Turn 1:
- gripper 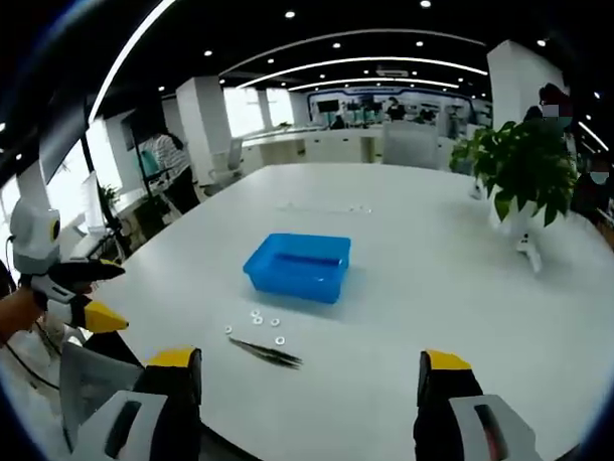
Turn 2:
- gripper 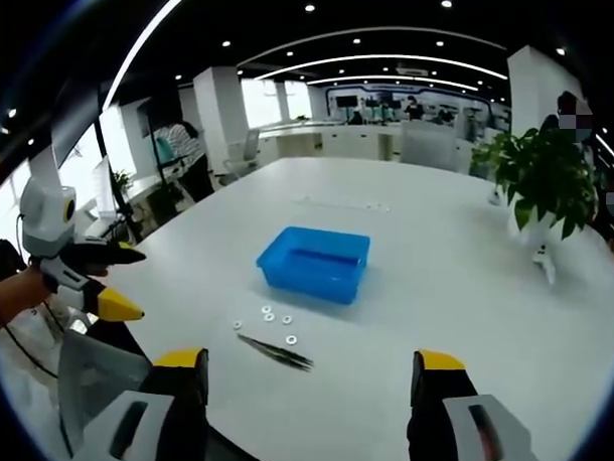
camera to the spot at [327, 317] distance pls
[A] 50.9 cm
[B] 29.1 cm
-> [B] 29.1 cm
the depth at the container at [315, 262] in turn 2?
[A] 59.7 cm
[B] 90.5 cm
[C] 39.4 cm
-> [C] 39.4 cm
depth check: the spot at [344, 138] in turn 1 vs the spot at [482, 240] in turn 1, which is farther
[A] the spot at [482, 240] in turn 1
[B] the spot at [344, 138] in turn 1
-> [B] the spot at [344, 138] in turn 1
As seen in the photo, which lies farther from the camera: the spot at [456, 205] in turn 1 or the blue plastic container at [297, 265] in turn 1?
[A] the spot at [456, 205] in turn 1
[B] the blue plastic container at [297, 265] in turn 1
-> [A] the spot at [456, 205] in turn 1
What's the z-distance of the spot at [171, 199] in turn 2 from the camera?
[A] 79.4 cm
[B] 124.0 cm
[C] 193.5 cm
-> [C] 193.5 cm
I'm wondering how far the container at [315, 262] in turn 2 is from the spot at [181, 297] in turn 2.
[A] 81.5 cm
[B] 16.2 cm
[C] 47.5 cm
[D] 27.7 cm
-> [D] 27.7 cm
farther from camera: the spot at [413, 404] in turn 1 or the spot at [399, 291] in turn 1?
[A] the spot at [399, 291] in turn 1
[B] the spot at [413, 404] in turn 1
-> [A] the spot at [399, 291] in turn 1
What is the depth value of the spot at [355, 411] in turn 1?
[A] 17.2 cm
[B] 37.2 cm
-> [A] 17.2 cm
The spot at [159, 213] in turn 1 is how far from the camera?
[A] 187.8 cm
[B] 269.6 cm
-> [A] 187.8 cm
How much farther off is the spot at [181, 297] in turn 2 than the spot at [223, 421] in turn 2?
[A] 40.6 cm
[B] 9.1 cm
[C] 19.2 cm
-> [C] 19.2 cm
